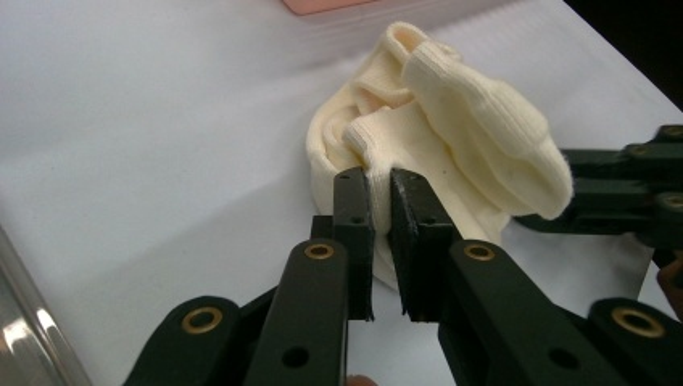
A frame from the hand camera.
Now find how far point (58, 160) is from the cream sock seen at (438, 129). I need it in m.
The distance is about 0.112 m.
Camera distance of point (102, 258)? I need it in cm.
The depth is 9.3 cm.
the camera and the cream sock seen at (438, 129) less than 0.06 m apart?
No.
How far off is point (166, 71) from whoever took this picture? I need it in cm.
Depth: 12.7 cm.
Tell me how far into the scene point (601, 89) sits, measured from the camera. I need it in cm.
27.4 cm, roughly.
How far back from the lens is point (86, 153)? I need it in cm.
10.3 cm or so.
